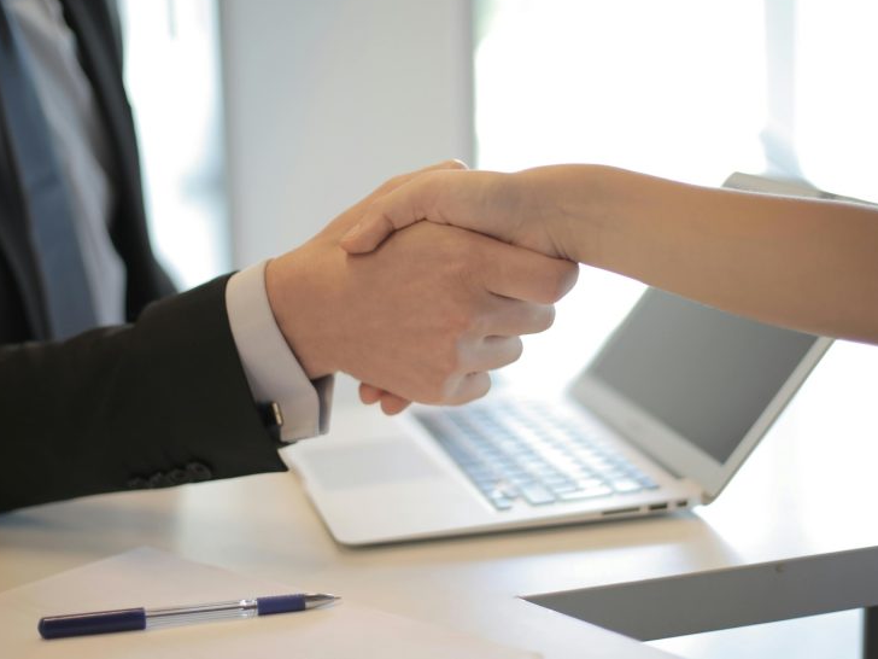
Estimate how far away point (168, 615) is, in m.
0.675
